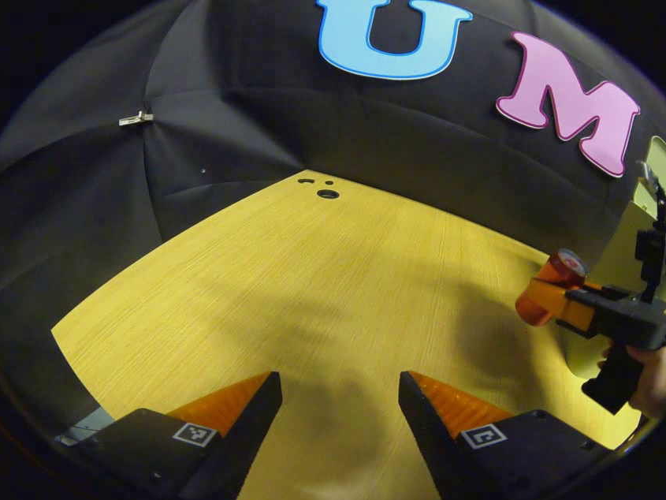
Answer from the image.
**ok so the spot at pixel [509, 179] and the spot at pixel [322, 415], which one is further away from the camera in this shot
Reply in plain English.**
Given the spot at pixel [509, 179] and the spot at pixel [322, 415], the farther one from the lens is the spot at pixel [509, 179].

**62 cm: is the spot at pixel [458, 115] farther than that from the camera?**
Nope

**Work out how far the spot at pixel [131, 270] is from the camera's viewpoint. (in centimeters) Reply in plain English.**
In camera coordinates, the spot at pixel [131, 270] has a depth of 30.8 cm.

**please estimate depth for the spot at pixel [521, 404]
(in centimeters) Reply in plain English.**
The spot at pixel [521, 404] appears at a camera distance of 19.2 cm.

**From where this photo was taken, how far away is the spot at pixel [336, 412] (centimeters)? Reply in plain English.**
The spot at pixel [336, 412] is at a depth of 19.5 cm.

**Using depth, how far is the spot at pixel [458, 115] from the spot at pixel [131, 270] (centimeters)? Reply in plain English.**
Taking depth into account, the spot at pixel [458, 115] and the spot at pixel [131, 270] are 69.5 cm apart.

